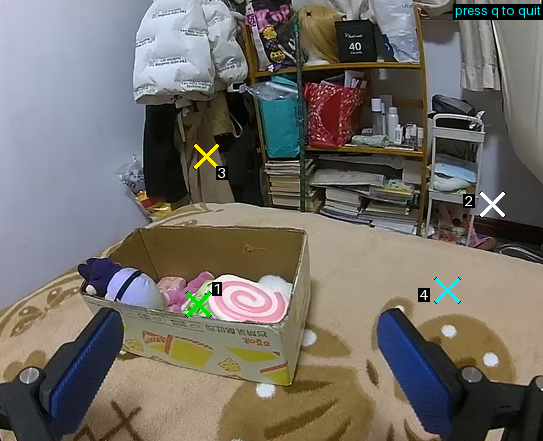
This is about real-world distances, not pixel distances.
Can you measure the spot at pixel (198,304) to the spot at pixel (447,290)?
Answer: Approximately 34.5 cm.
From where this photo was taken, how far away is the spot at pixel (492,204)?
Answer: Approximately 111.8 cm.
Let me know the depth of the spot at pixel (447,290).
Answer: Approximately 38.0 cm.
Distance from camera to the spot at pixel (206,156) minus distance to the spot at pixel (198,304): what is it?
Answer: Approximately 95.6 cm.
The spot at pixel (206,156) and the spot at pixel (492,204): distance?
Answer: Approximately 133.7 cm.
